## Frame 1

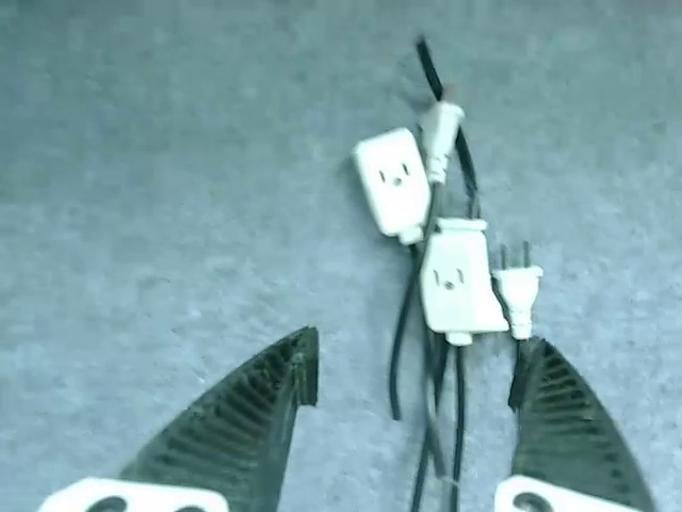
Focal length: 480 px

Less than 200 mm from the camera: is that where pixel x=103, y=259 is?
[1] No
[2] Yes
1
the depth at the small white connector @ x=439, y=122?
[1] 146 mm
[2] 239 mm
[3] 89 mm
2
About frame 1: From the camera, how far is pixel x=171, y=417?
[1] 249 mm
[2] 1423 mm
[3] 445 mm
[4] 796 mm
1
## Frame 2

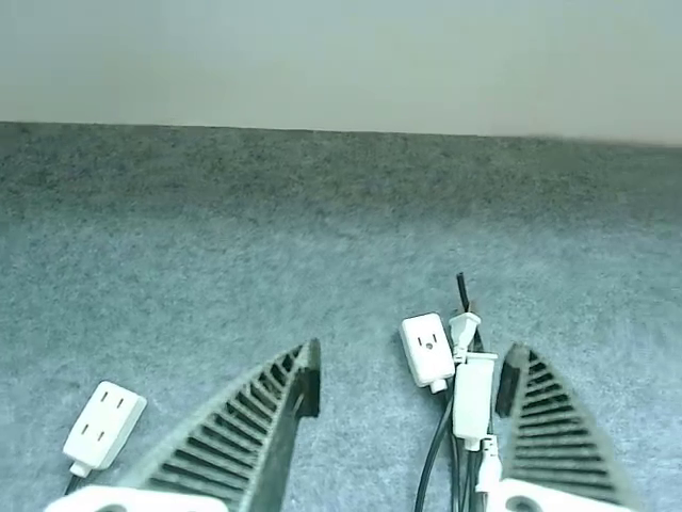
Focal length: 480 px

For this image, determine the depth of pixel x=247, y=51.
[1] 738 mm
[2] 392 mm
2
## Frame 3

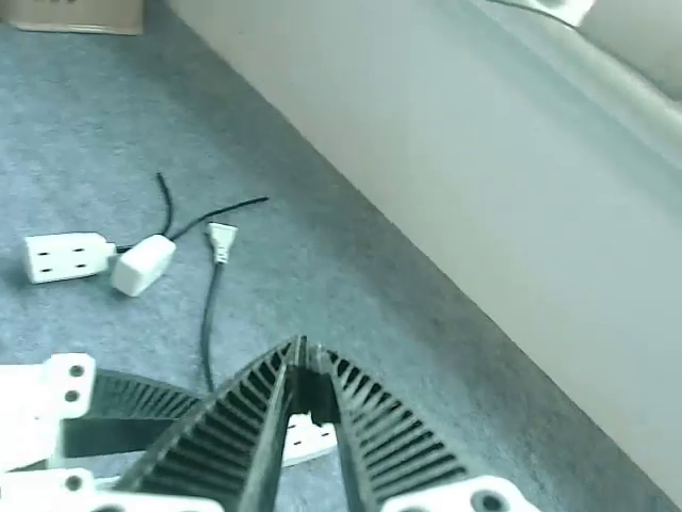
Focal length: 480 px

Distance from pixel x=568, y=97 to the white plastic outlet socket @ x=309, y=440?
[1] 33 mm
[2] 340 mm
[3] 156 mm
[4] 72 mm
2
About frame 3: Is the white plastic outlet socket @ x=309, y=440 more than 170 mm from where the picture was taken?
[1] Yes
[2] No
1
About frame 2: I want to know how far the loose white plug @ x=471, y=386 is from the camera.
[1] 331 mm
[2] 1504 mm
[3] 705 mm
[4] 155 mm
1
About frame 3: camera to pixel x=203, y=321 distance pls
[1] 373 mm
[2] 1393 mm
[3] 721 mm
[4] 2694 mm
1
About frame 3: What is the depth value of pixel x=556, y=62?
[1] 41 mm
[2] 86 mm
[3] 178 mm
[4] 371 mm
4
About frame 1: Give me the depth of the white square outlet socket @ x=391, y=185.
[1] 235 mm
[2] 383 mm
1
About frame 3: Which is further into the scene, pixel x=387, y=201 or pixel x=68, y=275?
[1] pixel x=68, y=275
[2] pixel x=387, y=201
2
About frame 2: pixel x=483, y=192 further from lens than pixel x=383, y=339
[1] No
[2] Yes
2
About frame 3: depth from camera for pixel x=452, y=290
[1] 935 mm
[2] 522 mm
2
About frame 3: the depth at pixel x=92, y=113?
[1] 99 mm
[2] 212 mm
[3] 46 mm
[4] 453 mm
4
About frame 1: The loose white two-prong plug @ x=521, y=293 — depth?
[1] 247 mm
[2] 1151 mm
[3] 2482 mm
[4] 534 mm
1
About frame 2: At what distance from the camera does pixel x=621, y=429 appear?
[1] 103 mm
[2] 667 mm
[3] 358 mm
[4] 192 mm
3
